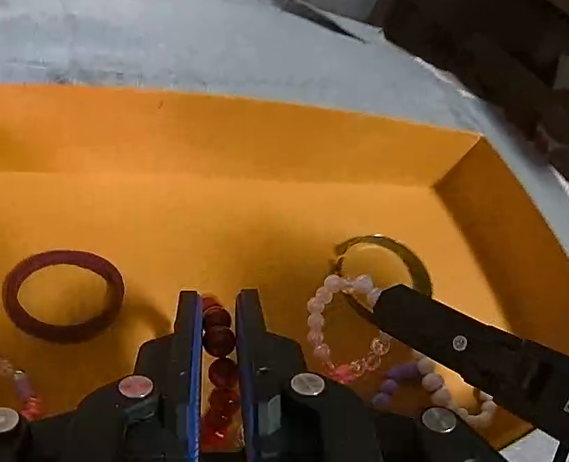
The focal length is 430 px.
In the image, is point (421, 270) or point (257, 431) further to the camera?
point (421, 270)

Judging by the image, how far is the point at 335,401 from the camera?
7.7 centimetres

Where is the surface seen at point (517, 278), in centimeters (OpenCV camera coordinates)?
(16.9, 3.7, 27.6)

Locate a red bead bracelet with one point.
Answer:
(220, 366)

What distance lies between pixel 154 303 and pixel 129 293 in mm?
13

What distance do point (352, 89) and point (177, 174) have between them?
0.782 feet

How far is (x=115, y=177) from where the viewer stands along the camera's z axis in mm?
228

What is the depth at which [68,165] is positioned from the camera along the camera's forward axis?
213mm

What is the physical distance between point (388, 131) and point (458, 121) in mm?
215

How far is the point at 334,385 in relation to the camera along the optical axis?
0.268 feet

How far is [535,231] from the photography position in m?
0.264

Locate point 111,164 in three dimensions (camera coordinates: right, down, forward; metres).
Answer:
(-0.095, -0.036, 0.222)

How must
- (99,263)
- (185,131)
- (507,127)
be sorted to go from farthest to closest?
(507,127)
(185,131)
(99,263)

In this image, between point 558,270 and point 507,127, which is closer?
point 558,270

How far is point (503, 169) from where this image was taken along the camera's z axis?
28.7 cm

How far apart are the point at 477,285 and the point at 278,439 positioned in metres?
0.250

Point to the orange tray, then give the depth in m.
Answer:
[184, 139], 0.225 m

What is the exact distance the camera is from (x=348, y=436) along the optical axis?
0.067m

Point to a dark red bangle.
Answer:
(61, 296)

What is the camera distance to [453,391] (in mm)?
214
